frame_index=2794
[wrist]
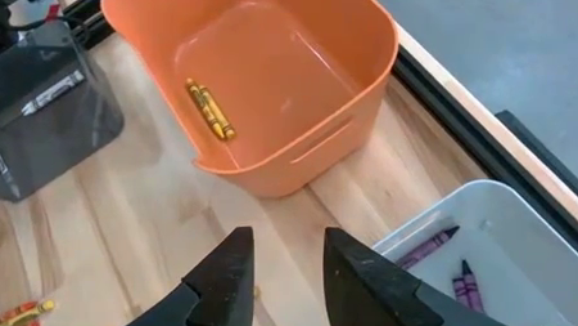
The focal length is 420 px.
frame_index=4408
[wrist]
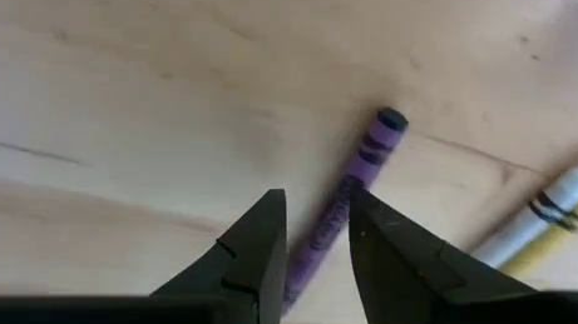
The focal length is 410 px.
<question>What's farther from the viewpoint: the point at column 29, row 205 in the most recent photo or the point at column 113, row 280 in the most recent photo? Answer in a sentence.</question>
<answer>That would be the point at column 113, row 280 in the most recent photo.</answer>
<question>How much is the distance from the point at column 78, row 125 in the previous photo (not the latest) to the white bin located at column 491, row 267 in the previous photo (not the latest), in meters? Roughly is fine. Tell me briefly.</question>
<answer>roughly 0.46 m</answer>
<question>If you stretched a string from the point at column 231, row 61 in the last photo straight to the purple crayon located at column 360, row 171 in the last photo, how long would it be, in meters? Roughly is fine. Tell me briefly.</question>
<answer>Just about 0.05 m.</answer>
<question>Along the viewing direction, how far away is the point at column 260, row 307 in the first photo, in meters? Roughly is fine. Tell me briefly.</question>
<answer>0.37 m.</answer>
